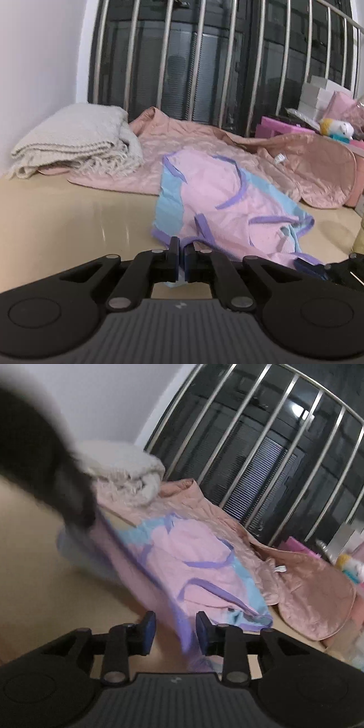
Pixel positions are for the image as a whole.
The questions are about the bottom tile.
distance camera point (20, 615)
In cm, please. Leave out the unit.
11.5
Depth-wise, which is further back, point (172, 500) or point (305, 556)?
point (172, 500)
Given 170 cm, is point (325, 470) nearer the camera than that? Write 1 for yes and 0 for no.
1
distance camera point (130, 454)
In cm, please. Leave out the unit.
55.5
